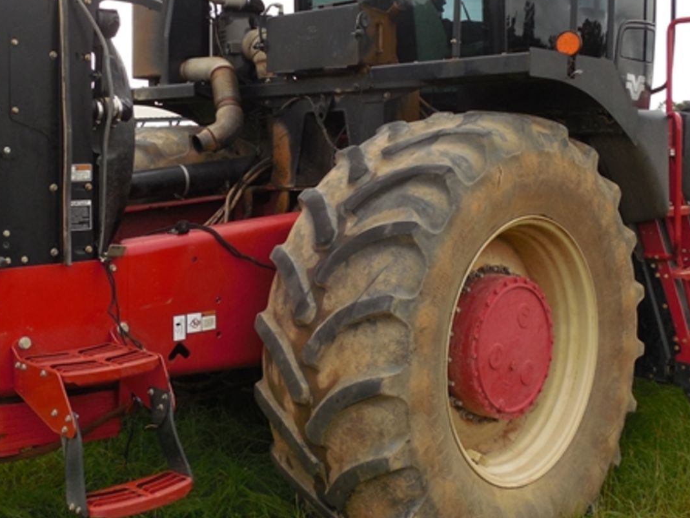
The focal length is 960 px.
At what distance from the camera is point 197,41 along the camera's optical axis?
424 centimetres

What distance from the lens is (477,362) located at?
119 inches

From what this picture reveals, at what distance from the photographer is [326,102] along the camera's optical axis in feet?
12.4

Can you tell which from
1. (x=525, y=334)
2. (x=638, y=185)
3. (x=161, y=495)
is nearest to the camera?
(x=161, y=495)

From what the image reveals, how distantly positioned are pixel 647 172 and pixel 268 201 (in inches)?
61.3

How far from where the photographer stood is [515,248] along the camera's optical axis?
3.43m

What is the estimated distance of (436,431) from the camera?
275cm

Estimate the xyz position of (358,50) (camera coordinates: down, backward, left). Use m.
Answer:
(-0.76, -3.47, -0.05)

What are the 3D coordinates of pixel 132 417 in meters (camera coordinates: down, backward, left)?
(0.58, -3.59, 0.78)

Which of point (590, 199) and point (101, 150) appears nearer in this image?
point (101, 150)

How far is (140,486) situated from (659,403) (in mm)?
2722

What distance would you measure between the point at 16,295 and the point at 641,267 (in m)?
2.60

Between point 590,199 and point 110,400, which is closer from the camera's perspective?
point 110,400

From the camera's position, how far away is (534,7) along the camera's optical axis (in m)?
3.69

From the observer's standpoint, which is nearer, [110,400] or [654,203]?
[110,400]

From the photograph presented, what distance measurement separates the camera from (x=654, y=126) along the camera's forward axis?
3.93m

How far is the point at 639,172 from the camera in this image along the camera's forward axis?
3.86 meters

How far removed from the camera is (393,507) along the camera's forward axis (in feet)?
8.81

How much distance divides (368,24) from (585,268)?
3.86 ft

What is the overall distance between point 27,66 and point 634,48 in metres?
2.81

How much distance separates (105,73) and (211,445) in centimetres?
168

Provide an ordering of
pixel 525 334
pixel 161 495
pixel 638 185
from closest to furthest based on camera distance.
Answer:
pixel 161 495, pixel 525 334, pixel 638 185

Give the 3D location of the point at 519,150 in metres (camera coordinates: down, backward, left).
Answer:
(-0.34, -3.01, -0.54)
